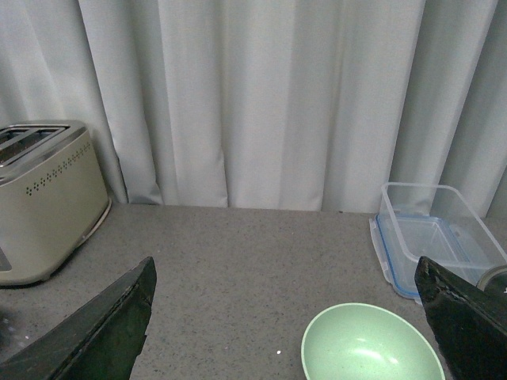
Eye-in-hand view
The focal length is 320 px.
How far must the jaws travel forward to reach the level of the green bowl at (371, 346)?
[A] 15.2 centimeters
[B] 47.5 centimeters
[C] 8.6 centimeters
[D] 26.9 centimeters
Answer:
[A] 15.2 centimeters
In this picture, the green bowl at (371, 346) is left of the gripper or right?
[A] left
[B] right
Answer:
[B] right
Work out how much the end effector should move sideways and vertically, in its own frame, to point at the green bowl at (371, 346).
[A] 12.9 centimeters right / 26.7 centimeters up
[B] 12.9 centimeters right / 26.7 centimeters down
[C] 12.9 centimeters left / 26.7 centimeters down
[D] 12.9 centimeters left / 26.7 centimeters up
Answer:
[B] 12.9 centimeters right / 26.7 centimeters down
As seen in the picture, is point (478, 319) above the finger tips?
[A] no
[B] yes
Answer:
[A] no
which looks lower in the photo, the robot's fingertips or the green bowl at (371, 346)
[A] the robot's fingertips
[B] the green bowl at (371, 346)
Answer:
[B] the green bowl at (371, 346)
